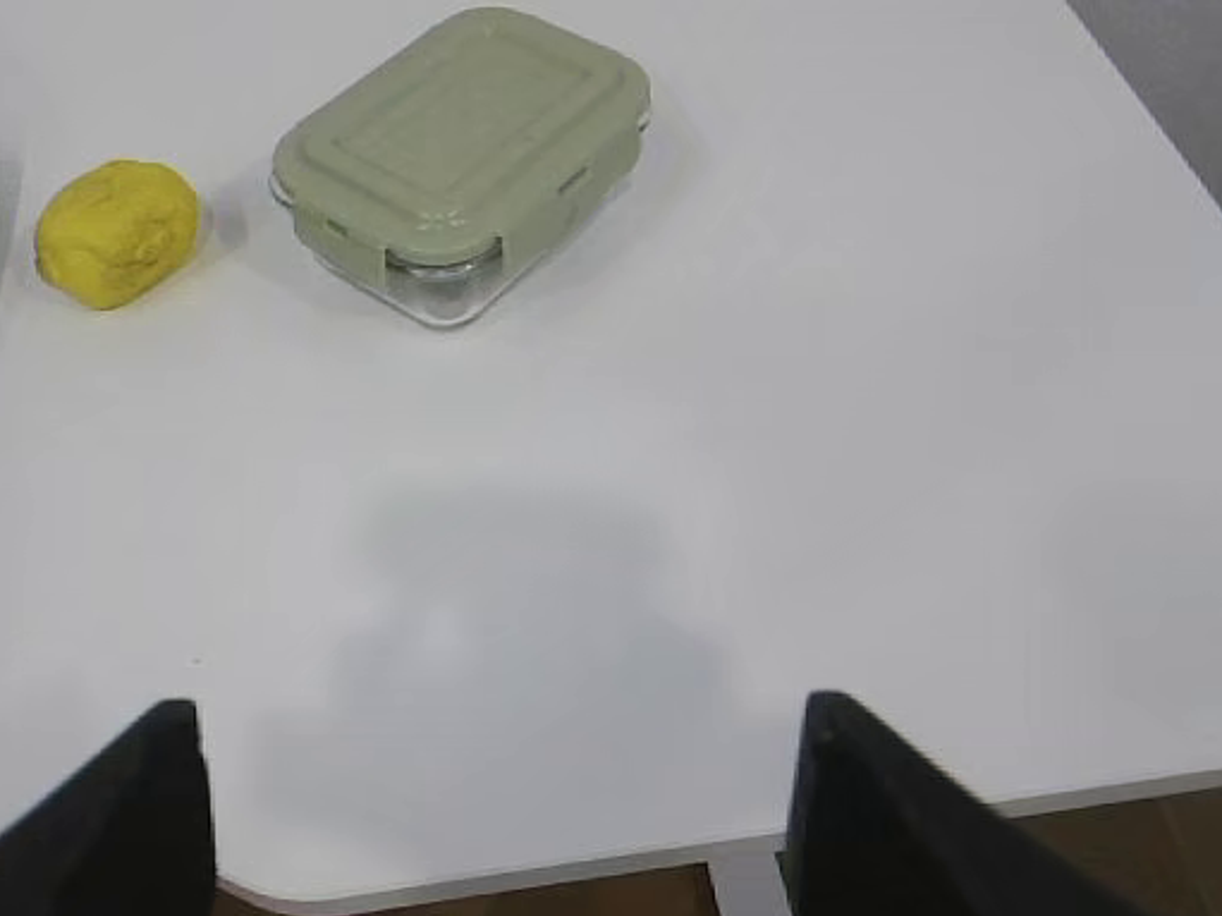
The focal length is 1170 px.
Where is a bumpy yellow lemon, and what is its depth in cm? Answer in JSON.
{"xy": [115, 228], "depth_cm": 45.0}
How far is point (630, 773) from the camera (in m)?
0.358
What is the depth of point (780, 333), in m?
0.462
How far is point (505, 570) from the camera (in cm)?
40.1
